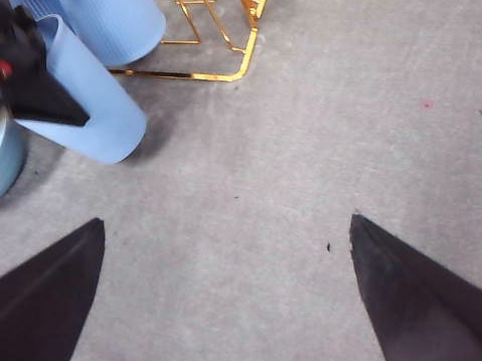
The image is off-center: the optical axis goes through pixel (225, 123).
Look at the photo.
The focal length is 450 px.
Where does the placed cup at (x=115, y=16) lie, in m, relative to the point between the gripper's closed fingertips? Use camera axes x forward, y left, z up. 0.257, 0.093, 0.119
